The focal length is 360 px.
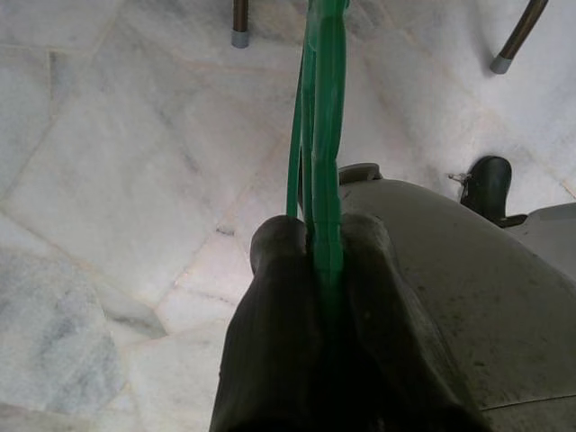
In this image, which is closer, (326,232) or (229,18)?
(326,232)

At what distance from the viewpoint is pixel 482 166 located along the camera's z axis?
0.578 metres

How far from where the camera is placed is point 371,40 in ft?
1.774

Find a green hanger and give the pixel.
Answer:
(324, 108)

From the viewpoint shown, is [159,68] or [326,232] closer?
[326,232]

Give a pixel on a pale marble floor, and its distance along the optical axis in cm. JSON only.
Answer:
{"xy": [118, 162], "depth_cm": 60.0}

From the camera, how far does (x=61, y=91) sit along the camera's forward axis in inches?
22.68

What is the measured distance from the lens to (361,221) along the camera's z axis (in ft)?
0.260

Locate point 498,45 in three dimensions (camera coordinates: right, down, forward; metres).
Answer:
(0.317, -0.265, 0.540)

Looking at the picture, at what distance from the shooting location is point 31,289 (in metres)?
0.653

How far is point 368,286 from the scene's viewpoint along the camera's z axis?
2.47 inches

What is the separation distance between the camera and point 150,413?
2.363 ft

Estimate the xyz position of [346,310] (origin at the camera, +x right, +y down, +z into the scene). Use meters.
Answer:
(0.010, 0.016, 0.064)

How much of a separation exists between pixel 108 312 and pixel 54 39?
0.470 meters

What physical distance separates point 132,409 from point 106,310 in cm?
22.4

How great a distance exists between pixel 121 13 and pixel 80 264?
0.424m

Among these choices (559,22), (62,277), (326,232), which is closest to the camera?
(326,232)

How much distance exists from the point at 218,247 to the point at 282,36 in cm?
35.7

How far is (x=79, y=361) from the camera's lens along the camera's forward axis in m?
0.689
